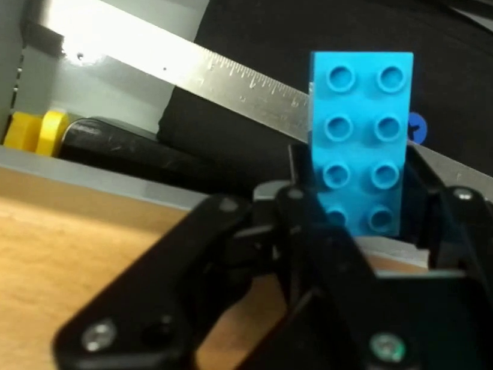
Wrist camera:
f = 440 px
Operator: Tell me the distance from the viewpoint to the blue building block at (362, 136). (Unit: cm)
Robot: 15.2
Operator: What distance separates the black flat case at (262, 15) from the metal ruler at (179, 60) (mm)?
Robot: 58
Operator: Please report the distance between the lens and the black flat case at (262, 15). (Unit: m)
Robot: 0.263
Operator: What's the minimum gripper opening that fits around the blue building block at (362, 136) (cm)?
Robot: 3.4
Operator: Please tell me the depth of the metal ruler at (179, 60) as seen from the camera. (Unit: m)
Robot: 0.243
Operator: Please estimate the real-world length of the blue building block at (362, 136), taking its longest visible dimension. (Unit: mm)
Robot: 64
